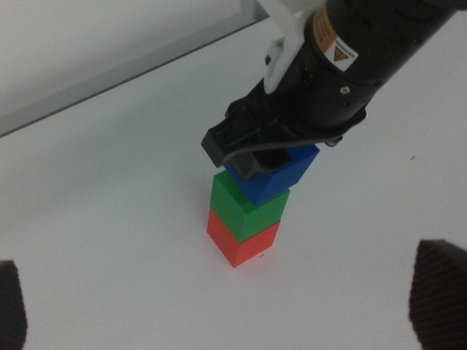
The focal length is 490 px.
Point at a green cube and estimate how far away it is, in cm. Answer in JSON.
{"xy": [246, 219], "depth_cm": 42.4}
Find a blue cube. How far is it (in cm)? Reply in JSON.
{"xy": [264, 187], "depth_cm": 38.7}
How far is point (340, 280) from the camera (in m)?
0.497
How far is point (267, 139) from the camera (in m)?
0.322
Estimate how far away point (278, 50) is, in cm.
31.0
